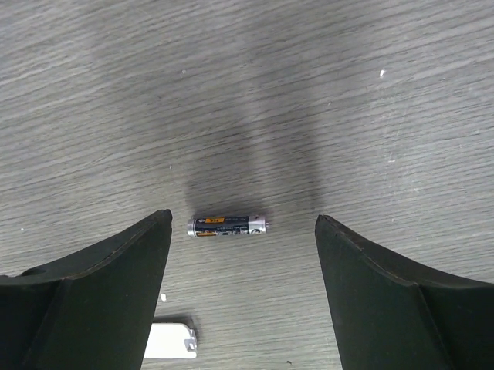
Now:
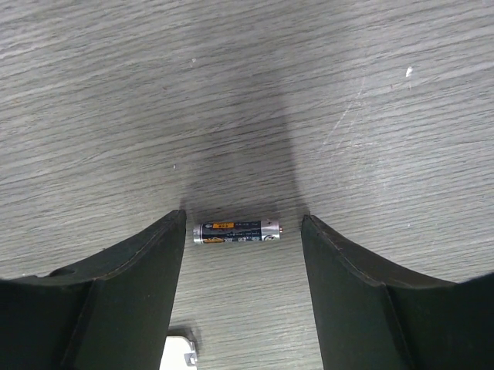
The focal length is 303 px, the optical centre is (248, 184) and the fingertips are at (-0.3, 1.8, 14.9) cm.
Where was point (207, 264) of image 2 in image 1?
[203, 256]
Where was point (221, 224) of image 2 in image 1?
[213, 219]
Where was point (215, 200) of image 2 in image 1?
[208, 196]
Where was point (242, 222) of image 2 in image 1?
[232, 217]
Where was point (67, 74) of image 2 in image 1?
[78, 88]
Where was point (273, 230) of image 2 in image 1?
[259, 224]
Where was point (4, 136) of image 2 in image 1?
[28, 142]
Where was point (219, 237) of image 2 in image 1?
[211, 230]
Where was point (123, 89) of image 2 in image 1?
[123, 99]
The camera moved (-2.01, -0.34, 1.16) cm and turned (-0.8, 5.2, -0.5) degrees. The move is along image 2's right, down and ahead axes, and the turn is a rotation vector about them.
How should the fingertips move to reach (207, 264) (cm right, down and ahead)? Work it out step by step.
In image 1: (203, 256)
Lens distortion: small
Without the rotation = (203, 256) rotated by (0.8, -5.2, 0.5) degrees = (174, 252)
Disparity in x = 174 - 207 = -33 px
Pixels from centre = 174 - 248 = -74 px
Depth = (focal length × move right - pixels from centre × move ahead) / disparity = (303 × (-2.01) - (-74) × 1.16) / (-33) = (-609.03 - (-85.84)) / (-33) = -523.19 / (-33) = 15.9 cm
Right of the camera = (x - centre x) × depth / focal length = (207 - 248) × 15.9 / 303 = -2.2 cm
Down from the camera = (y - centre y) × depth / focal length = (264 - 184) × 15.9 / 303 = 4.2 cm
Offset = (right, down, depth) - fingertips = (-2.2, 4.2, 15.9) - (-0.3, 1.8, 14.9) = (-1.9, 2.4, 1.0) cm
Is that point where the fingertips would close? no
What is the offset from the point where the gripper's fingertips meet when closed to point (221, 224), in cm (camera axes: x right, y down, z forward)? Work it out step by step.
In image 1: (213, 219)
Lens distortion: small
Without the rotation = (213, 219) rotated by (0.8, -5.2, 0.5) degrees = (185, 215)
Disparity in x = 185 - 221 = -36 px
Pixels from centre = 185 - 248 = -63 px
Depth = (focal length × move right - pixels from centre × move ahead) / disparity = (303 × (-2.01) - (-63) × 1.16) / (-36) = (-609.03 - (-73.08)) / (-36) = -535.95 / (-36) = 14.9 cm
Right of the camera = (x - centre x) × depth / focal length = (221 - 248) × 14.9 / 303 = -1.3 cm
Down from the camera = (y - centre y) × depth / focal length = (224 - 184) × 14.9 / 303 = 2.0 cm
Offset = (right, down, depth) - fingertips = (-1.3, 2.0, 14.9) - (-0.3, 1.8, 14.9) = (-1.0, 0.2, 0.0) cm
Is that point where the fingertips would close? yes
